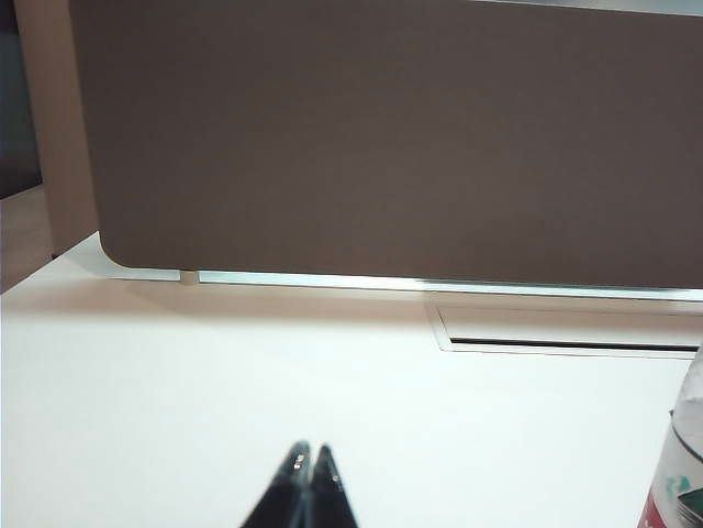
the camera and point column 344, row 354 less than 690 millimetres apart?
yes
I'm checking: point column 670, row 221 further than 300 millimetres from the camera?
yes
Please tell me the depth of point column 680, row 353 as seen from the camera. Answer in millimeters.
537 millimetres
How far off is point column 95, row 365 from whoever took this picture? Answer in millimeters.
462 millimetres
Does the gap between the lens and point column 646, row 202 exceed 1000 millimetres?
no
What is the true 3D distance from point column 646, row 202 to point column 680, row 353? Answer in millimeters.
182 millimetres
